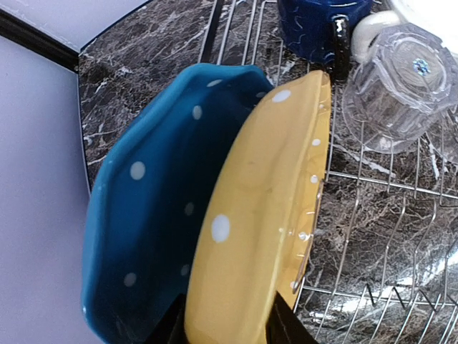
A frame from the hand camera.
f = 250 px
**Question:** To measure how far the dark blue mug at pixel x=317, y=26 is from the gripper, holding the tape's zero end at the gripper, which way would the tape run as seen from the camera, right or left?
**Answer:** right

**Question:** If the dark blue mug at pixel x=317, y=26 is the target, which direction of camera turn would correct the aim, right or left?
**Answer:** right

